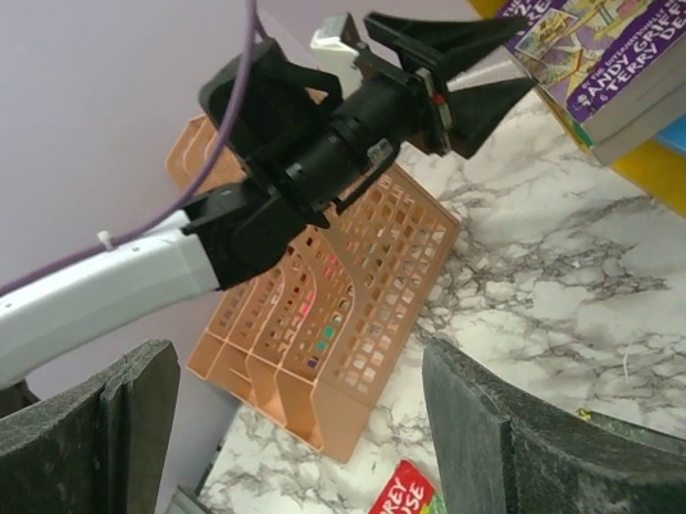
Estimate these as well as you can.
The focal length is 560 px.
<question>Is it a move to the right to line the TCP up with the purple book?</question>
<answer>yep</answer>
<question>How far must the end effector move forward until its tips are level with the purple book?</question>
<answer>0.303 metres</answer>
